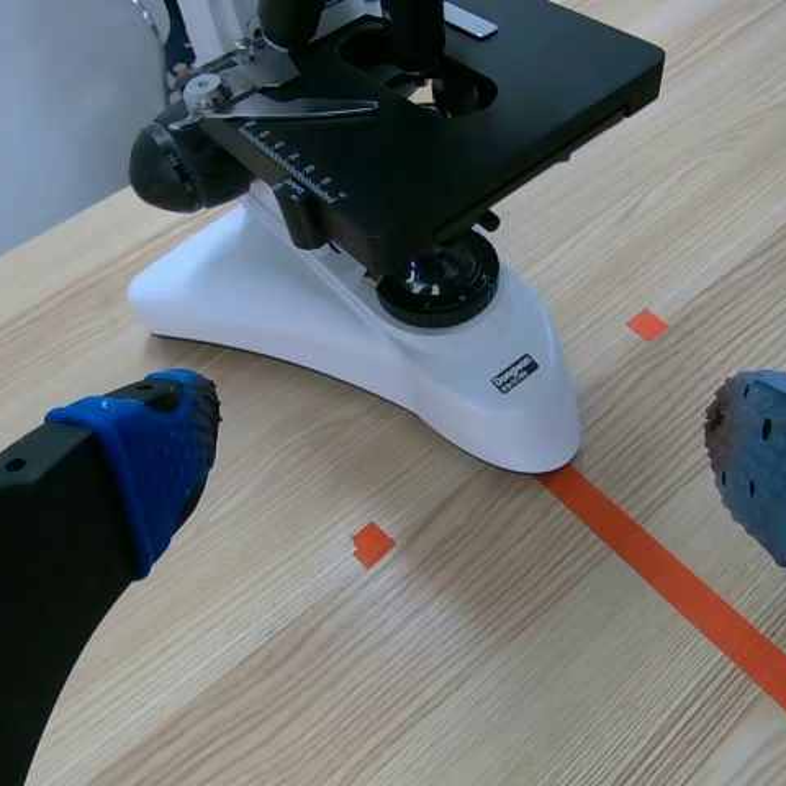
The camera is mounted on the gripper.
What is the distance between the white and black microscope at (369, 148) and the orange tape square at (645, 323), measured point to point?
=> 24.1 centimeters
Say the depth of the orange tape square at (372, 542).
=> 34.0 centimeters
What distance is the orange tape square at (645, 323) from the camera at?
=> 39.7 centimeters
